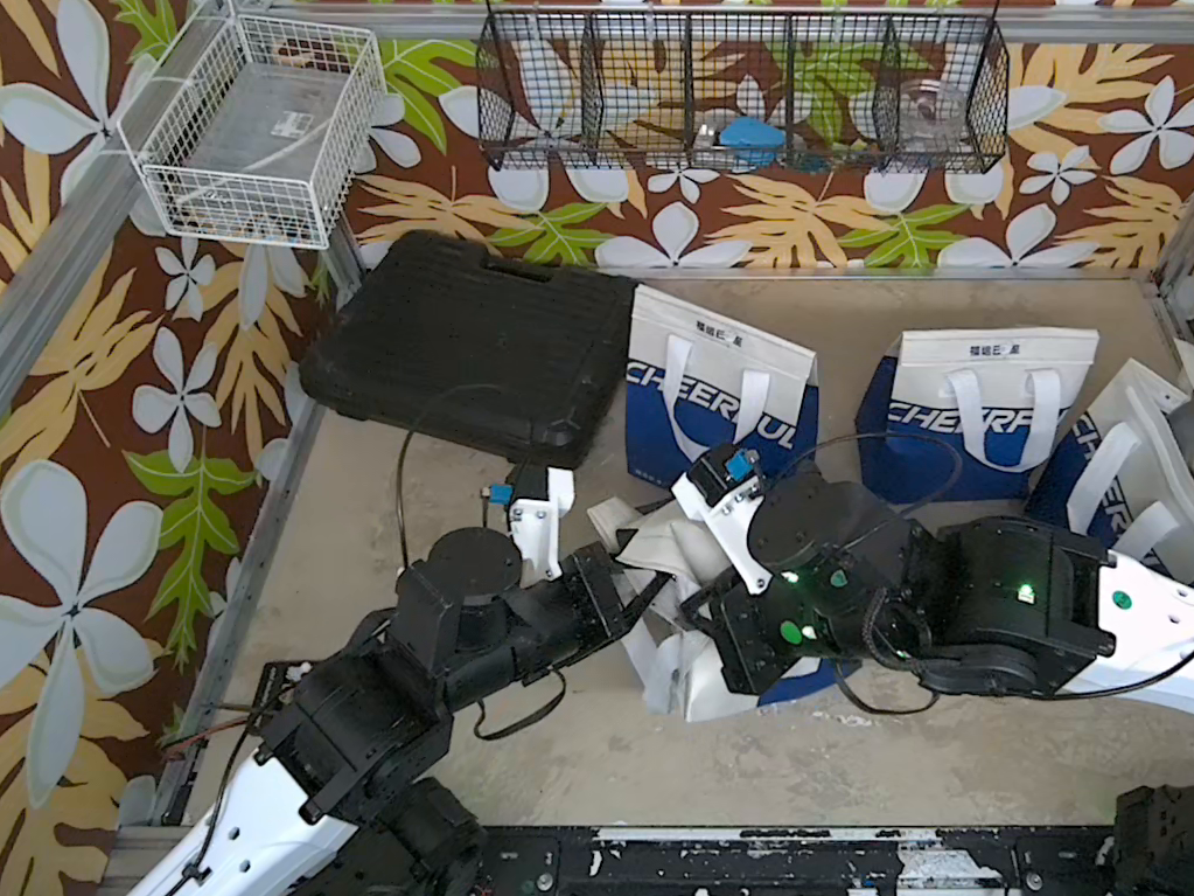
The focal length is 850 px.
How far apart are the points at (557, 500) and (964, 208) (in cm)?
78.4
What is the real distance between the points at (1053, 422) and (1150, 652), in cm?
46.7
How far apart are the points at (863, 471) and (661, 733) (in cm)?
37.8
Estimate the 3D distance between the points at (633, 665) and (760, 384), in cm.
28.0
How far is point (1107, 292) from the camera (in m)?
1.23
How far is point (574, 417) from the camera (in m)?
0.98
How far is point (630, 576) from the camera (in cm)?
67.1
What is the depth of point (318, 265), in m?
1.20
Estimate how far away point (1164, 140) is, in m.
1.11
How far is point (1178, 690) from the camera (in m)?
0.42
